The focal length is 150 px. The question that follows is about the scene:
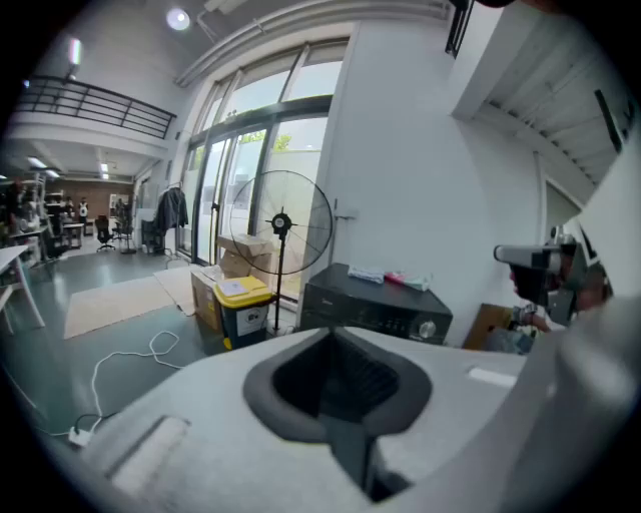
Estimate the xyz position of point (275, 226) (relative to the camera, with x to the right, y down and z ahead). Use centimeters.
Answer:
(-37.8, -20.2, 109.7)

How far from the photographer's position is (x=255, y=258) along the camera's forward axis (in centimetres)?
137.0

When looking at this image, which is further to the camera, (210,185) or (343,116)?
(210,185)

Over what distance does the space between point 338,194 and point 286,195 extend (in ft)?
1.432

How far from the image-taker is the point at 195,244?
234.1cm

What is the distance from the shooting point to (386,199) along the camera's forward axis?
1119mm

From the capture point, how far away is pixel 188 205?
2322 mm

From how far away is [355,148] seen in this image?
3.743 feet

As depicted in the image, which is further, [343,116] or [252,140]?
[252,140]

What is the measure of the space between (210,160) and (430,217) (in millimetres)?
3385

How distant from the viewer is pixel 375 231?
1175 millimetres

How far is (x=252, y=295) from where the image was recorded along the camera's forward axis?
3.104 ft

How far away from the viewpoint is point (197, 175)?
212.4 centimetres

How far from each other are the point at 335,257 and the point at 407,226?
0.639m

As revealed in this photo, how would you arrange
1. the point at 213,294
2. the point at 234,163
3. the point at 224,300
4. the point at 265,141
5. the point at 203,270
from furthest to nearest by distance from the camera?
1. the point at 234,163
2. the point at 265,141
3. the point at 203,270
4. the point at 213,294
5. the point at 224,300

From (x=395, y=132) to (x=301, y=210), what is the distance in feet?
3.456

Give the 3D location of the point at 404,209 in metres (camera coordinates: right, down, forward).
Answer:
(0.609, -0.342, 1.082)

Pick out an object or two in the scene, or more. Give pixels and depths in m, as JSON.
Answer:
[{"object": "machine", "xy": [375, 308], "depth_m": 0.498}]
